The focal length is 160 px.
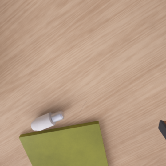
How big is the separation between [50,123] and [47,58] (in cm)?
7.3

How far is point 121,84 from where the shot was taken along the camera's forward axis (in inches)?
6.98

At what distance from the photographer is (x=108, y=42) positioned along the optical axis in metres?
0.159

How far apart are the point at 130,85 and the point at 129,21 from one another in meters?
0.067

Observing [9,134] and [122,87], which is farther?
[9,134]

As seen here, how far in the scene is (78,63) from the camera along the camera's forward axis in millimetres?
168

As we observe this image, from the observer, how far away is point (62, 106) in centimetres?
18.9

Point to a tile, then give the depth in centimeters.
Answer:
(66,146), 20.6 centimeters

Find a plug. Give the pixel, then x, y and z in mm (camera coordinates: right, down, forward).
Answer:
(46, 120), at (-40, 43, 179)

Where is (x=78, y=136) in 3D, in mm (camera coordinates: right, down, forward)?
(-6, 67, 199)

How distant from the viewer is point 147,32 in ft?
0.509

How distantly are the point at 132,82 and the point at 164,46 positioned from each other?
0.048 m

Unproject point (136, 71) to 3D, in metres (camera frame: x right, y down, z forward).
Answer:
(0.058, -0.013, 0.171)

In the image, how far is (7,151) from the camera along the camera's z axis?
218 millimetres

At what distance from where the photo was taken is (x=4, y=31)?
0.511 feet

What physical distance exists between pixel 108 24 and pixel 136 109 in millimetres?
103

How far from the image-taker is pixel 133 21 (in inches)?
5.96

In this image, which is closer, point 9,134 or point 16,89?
point 16,89
